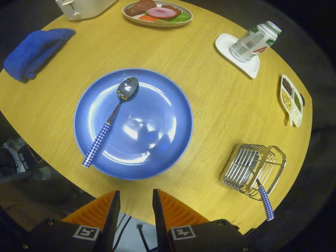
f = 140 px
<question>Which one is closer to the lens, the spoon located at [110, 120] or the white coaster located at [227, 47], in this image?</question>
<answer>spoon</answer>
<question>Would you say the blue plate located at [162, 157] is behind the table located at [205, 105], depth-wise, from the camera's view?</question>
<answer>No</answer>
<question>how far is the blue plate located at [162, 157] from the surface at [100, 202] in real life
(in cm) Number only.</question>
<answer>14.8</answer>
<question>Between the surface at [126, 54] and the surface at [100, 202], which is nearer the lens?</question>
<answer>surface at [100, 202]</answer>
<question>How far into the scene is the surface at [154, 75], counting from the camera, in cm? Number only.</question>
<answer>23.9</answer>
